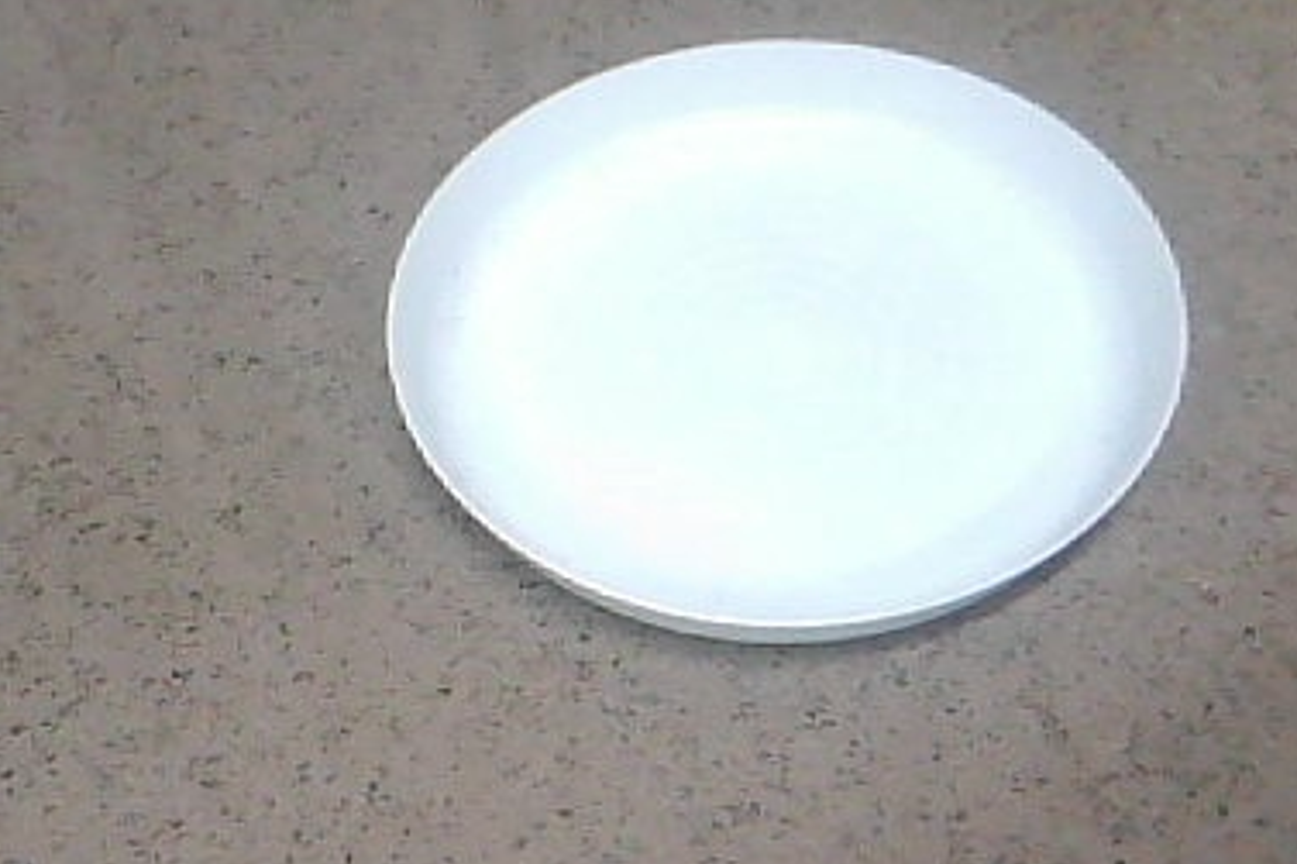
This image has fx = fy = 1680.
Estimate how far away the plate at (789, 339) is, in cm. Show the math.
Actual size ≈ 18.1 cm
Edges: (390, 342), (1185, 342)
Size in the image = 1185 - 390 = 795 px
Depth = focal length · actual size / size in the image = 1680 · 18.1 / 795 = 38.2 cm
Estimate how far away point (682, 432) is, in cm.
39.4
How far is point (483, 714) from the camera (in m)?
0.36
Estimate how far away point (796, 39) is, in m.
0.47
